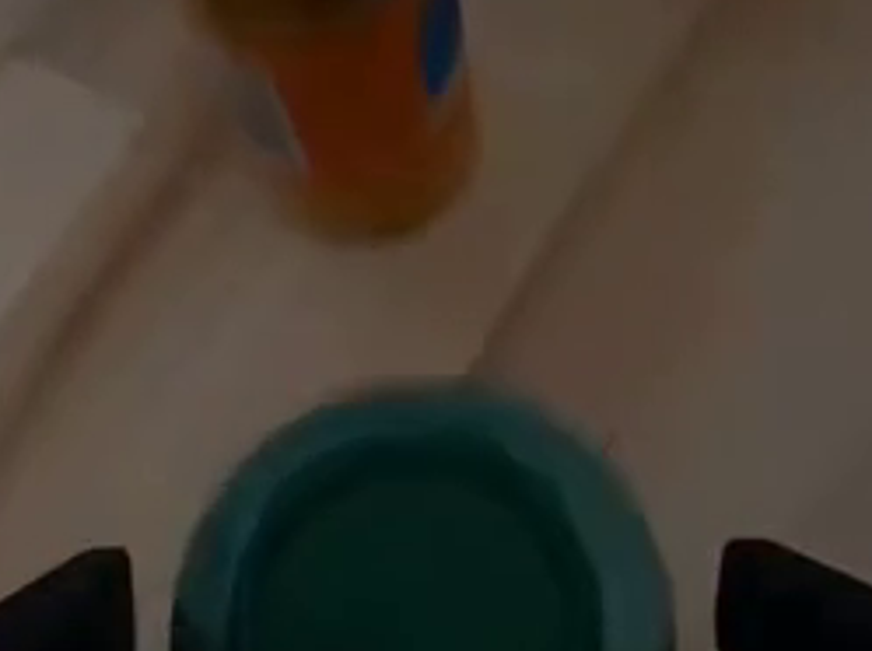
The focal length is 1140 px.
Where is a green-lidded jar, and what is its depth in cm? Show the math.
Pixel: (418, 631)
Opposite edges: (173, 635), (674, 635)
Span in the image = 674 - 173 = 501 px
Actual span ≈ 4.5 cm
Depth = focal length · actual span / span in the image = 1140 · 4.5 / 501 = 10.2 cm
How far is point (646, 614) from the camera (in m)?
0.098
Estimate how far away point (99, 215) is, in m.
0.251
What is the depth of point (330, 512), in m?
0.103
